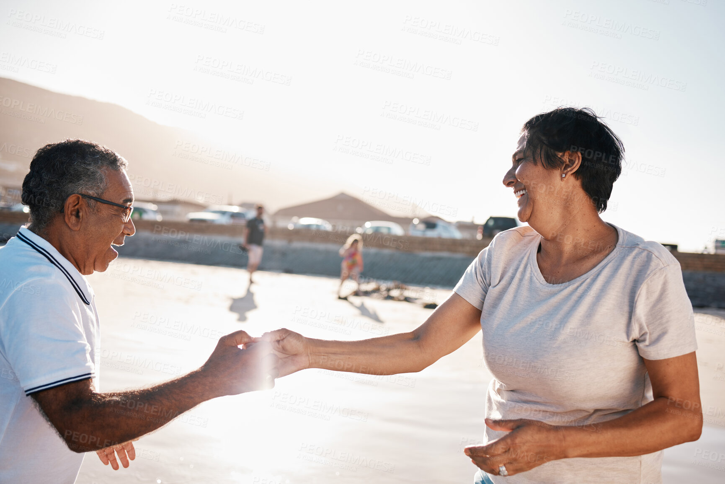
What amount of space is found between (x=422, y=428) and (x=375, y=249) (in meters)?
21.2

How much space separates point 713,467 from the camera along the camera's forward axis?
4.23 m

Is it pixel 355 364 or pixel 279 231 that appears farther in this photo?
pixel 279 231

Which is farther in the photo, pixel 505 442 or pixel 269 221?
pixel 269 221

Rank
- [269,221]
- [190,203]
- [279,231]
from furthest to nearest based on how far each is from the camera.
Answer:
[190,203] > [269,221] > [279,231]

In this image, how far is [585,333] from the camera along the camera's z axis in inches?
71.8

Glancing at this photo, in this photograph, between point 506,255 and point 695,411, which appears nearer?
point 695,411

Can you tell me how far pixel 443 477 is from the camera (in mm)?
3803

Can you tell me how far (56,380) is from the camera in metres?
1.67

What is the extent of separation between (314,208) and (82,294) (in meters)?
67.1

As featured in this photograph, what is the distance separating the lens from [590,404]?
185 cm

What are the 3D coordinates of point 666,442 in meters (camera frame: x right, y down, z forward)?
(0.98, 0.65, 1.72)

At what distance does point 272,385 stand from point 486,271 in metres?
1.08

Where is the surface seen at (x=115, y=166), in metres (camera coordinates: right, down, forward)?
(-1.07, -0.32, 2.32)

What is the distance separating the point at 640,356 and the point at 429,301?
42.4ft

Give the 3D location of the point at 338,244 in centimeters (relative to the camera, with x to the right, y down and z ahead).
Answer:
(-123, 13, 2698)

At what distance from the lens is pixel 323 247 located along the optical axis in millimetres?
26953

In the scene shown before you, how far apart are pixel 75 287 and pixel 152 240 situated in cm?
2941

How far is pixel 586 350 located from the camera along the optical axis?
1810 millimetres

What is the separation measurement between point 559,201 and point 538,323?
51 centimetres

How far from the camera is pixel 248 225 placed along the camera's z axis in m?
15.6

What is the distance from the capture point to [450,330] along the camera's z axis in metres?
2.40

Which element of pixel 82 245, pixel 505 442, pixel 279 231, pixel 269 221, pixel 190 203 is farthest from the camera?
pixel 190 203
